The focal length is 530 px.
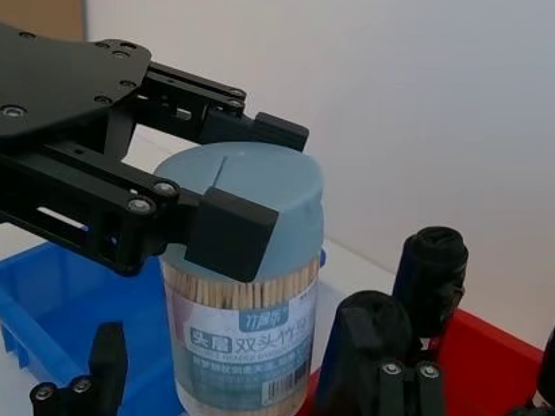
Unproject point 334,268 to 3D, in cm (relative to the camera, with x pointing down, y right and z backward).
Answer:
(6.3, 5.9, -58.2)

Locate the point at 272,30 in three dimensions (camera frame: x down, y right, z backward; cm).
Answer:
(-19.3, -0.6, -56.6)

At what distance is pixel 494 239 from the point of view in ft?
1.621

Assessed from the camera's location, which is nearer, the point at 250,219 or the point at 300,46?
the point at 250,219

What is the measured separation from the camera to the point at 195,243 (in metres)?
0.126

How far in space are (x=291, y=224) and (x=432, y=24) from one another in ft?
1.253

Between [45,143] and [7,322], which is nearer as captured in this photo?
[45,143]

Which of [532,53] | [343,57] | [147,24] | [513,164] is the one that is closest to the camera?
[532,53]

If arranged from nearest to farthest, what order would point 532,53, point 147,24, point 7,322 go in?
point 7,322
point 532,53
point 147,24

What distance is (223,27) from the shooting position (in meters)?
0.609

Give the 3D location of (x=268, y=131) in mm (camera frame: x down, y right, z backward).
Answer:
(-25, -3, -169)

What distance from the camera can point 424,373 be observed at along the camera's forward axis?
0.479 ft

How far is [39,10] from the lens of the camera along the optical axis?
71.2cm

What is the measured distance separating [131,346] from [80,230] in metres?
0.357

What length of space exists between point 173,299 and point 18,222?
0.050 meters

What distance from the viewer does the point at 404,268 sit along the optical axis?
1.148 feet

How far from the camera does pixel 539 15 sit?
1.332 ft

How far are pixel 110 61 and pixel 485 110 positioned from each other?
0.373m

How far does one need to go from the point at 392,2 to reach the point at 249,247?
1.356 ft

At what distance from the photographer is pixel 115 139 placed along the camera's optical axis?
0.152 m

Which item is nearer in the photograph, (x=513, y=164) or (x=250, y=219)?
(x=250, y=219)

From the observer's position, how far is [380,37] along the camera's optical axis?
0.492 meters

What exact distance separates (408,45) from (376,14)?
0.042m
